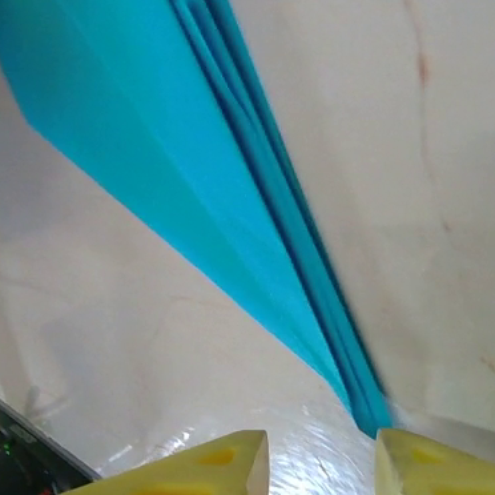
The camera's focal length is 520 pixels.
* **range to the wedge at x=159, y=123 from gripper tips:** 79mm.
